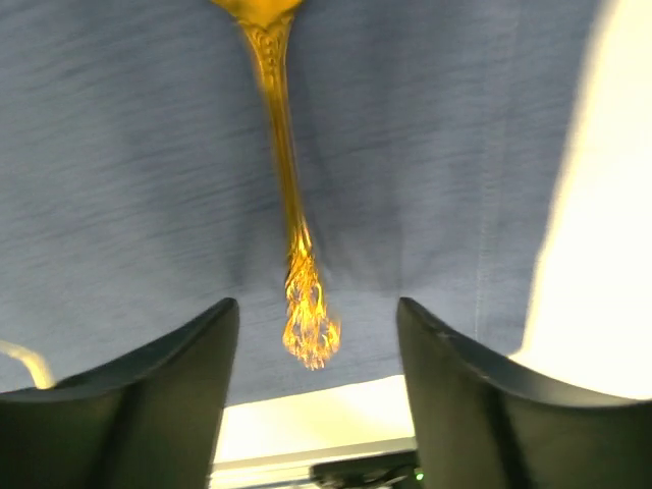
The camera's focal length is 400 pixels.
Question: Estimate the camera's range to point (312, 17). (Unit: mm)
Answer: 82 mm

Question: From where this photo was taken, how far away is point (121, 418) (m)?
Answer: 0.069 m

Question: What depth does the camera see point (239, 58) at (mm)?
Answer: 87 mm

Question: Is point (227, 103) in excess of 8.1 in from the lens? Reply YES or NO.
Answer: NO

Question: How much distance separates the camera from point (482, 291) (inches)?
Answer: 6.4 in

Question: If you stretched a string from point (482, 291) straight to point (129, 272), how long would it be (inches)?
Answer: 5.3 in

